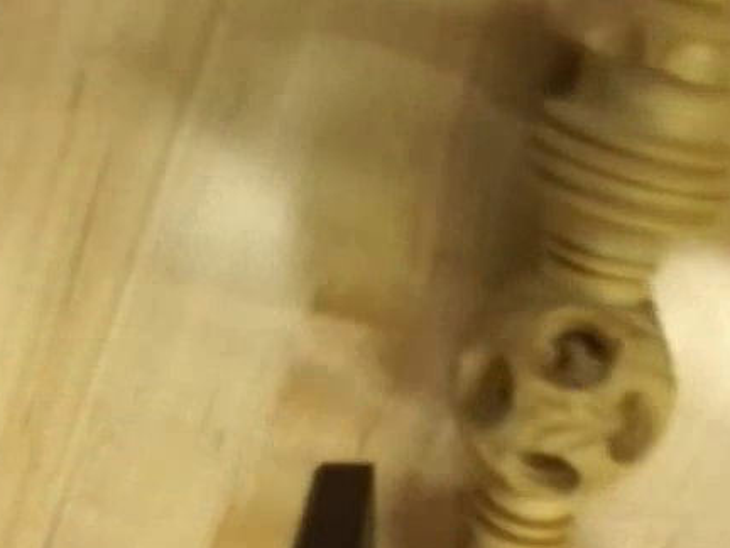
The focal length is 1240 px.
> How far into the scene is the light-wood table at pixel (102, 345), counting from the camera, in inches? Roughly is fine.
7 in
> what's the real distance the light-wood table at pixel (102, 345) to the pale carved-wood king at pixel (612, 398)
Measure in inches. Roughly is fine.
3 in
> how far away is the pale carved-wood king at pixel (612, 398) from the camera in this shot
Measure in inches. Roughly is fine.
6 in
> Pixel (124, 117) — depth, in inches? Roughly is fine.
7 in
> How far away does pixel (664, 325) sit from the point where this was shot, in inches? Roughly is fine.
7 in
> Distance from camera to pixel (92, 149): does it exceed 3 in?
yes
